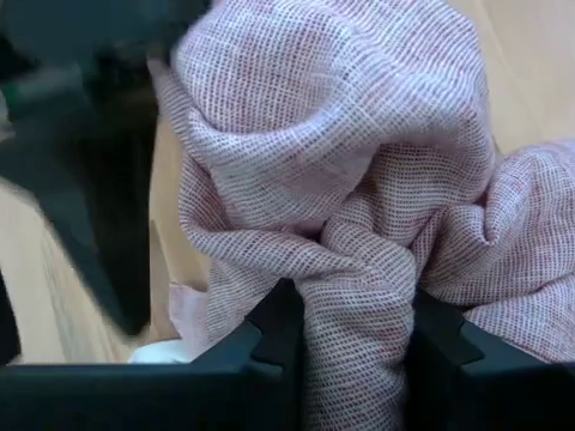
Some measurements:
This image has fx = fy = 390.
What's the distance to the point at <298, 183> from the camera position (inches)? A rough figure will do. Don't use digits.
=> three inches
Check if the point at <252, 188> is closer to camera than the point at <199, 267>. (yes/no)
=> yes
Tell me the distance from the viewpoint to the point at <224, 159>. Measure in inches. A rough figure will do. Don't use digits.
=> three inches
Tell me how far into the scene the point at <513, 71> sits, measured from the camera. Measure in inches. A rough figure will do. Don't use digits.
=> ten inches
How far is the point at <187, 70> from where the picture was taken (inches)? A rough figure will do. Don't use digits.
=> three inches
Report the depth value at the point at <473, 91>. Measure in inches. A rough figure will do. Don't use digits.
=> three inches
